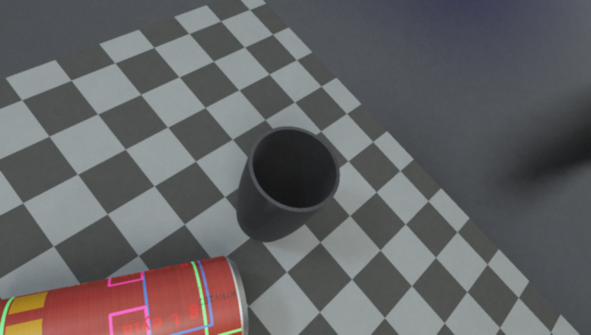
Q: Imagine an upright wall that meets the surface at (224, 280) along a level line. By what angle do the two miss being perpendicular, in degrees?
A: 17 deg.
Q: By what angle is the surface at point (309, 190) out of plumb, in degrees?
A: 4 deg.
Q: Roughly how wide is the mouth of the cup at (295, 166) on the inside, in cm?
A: 5.1 centimetres.
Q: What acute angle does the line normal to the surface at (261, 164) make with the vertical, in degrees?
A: 86 deg.
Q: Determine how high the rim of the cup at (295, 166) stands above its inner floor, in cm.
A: 7.6 centimetres.
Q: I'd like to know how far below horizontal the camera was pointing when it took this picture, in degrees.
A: 58 deg.
